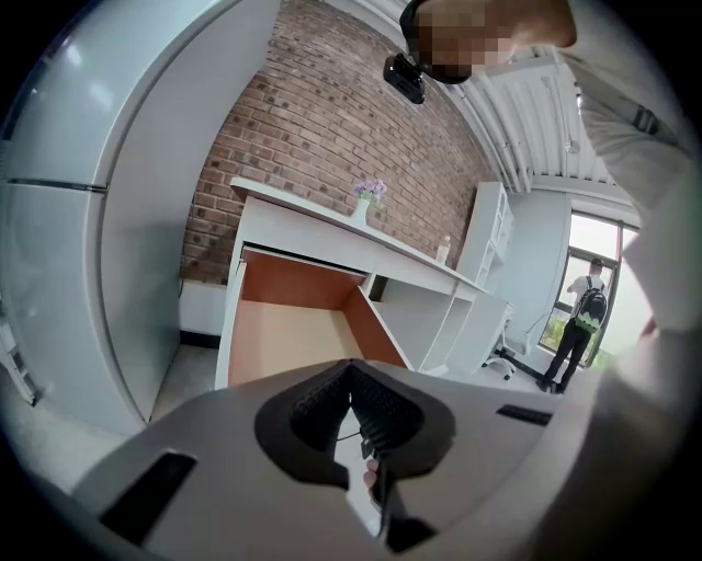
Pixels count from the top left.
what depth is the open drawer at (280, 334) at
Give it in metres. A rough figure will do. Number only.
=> 0.32
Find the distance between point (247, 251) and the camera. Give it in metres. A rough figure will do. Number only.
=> 0.27
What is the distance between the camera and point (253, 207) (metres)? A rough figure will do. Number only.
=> 0.25
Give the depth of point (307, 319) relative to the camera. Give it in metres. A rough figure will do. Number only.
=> 0.38
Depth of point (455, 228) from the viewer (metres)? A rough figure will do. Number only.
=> 1.46
